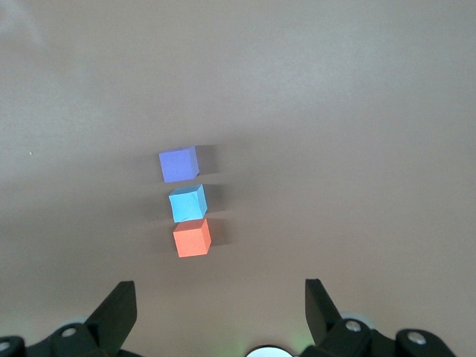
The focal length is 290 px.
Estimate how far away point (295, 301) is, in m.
0.700
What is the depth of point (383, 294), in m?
0.680
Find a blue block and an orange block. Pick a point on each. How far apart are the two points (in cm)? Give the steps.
Blue block: at (187, 200), depth ≈ 58.4 cm
Orange block: at (192, 237), depth ≈ 60.8 cm
Gap in the image plane ≈ 8.0 cm
Depth gap = 60.8 - 58.4 = 2.4 cm
Distance = √(gap in the image plane² + depth gap²) = √(8.0² + 2.4²) = 8.4 cm
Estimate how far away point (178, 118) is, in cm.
60.6
